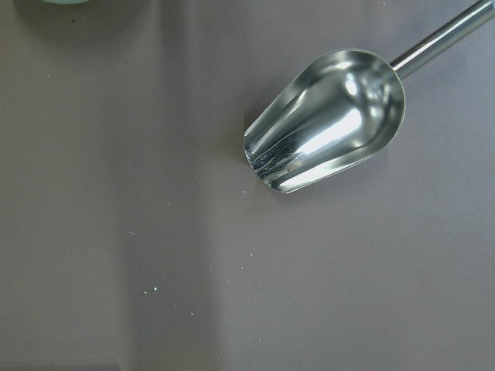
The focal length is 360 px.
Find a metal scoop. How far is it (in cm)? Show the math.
Location: (341, 111)
Edges: (344, 50), (402, 118)
Span in the image = sqrt((402 - 344)^2 + (118 - 50)^2) = 89 px
Actual span ≈ 7.8 cm
Depth = focal length * actual span / span in the image = 360 * 7.8 / 89 = 31.6 cm
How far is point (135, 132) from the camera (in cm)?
35.2
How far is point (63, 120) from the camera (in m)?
0.353
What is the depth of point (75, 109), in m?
0.352
